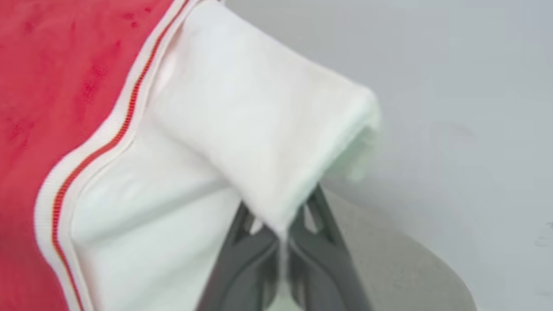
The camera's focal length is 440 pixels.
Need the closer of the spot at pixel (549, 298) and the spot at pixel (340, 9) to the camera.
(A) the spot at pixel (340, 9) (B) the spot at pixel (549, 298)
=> A
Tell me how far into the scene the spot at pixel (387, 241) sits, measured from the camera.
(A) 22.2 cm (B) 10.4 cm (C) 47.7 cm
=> C
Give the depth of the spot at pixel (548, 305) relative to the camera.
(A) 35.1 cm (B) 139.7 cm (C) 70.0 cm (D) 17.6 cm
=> C
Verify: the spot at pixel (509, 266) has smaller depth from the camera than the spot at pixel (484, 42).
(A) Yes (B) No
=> B
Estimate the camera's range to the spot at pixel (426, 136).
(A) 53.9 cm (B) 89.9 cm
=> A
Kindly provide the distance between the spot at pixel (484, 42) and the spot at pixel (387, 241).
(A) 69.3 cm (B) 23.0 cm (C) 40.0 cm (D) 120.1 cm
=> B
